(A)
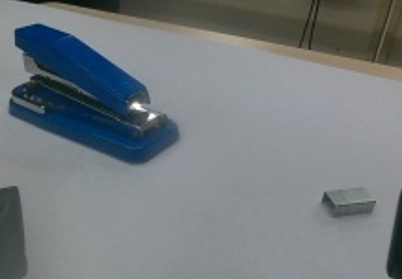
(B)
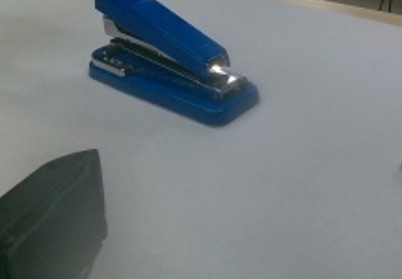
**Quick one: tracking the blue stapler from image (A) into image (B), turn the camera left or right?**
right

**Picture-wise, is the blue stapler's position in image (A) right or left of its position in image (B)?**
left

